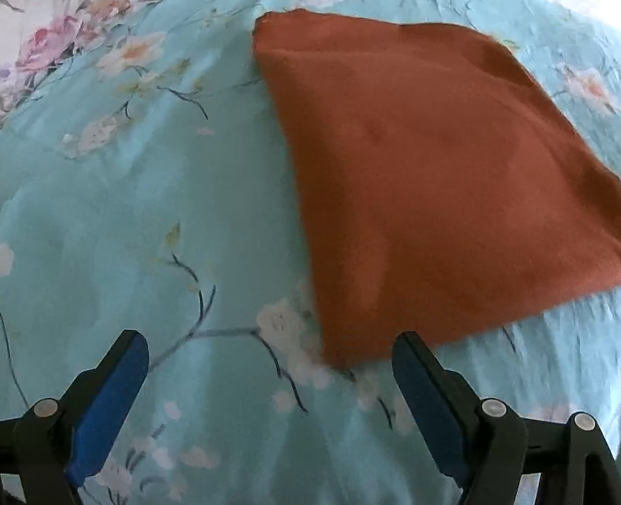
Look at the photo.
Input: For this photo, is the floral pillow at pixel (29, 35) or the light blue floral bedspread at pixel (116, 220) closer to the camera?
Output: The light blue floral bedspread is closer to the camera.
Input: I'm trying to tell which is farther from the camera, the spot at pixel (467, 386) or the spot at pixel (244, 209).
Output: The spot at pixel (244, 209) is further away.
Input: What distance separates the rust-orange garment at pixel (438, 173) from the camera?
Output: It's 18.6 cm away.
Input: Could you estimate how far the spot at pixel (367, 192) is from the camera?
Output: The spot at pixel (367, 192) sits about 17.8 cm away.
Input: The spot at pixel (548, 128): less than 40 cm from camera? True or false?
Output: true
Input: Depth reading at the spot at pixel (55, 213)?
Output: 21.0 cm or so.
